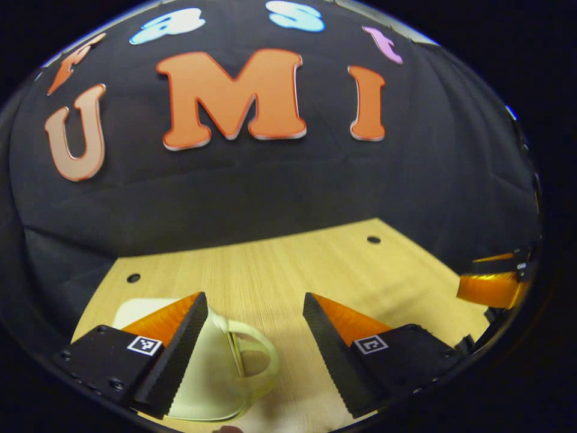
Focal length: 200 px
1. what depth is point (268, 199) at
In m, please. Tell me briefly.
Maybe 0.496 m.
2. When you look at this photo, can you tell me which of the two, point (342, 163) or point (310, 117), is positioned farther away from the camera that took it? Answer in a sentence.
Point (342, 163) is the farther one.
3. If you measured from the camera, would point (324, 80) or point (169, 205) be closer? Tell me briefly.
Point (324, 80), I think.
